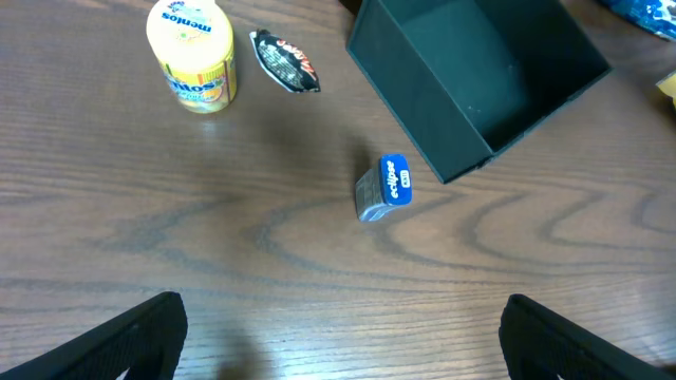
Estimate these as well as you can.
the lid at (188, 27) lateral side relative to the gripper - Left.
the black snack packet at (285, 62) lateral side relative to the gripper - Left.
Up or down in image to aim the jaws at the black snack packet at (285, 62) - Up.
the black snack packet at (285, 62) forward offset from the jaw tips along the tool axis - 27.8 cm.
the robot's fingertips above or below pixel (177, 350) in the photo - Above.
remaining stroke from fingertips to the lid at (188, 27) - 18.5 cm.
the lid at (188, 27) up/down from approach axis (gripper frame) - 7.0 cm up.
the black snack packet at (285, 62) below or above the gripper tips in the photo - Above.
